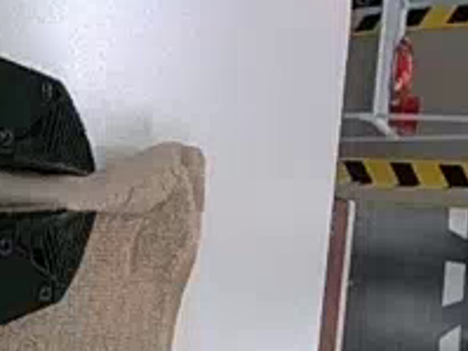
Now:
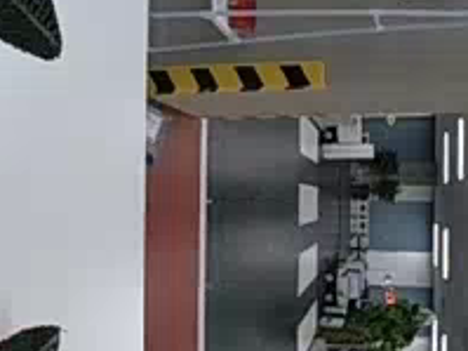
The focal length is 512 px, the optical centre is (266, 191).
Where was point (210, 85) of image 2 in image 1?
[363, 178]
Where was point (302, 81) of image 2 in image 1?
[462, 182]
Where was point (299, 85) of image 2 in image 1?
[459, 186]
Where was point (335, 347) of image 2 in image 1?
out of view
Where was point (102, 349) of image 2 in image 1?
out of view
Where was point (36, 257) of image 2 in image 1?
out of view
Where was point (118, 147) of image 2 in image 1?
out of view
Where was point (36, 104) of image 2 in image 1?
out of view
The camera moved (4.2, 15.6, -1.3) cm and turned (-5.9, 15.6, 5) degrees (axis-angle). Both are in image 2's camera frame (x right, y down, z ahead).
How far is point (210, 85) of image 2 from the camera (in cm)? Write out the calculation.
In image 1: (363, 178)
Lens distortion: small
Corrected for the turn = (363, 178) rotated by (5.9, -15.6, -5) degrees = (219, 123)
Parallax in y = 123 - 85 = 38 px
Pixels from centre = 123 - 191 = -68 px
Depth = (focal length × move down - pixels from centre × move ahead) / parallax = (512 × 15.6 - (-68) × (-1.3)) / 38 = (7987.2 - 88.4) / 38 = 7898.8 / 38 = 207.9 cm
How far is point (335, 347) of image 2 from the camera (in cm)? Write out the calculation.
In image 1: out of view, so can't triangulate
Depth ≈ 879.6 cm
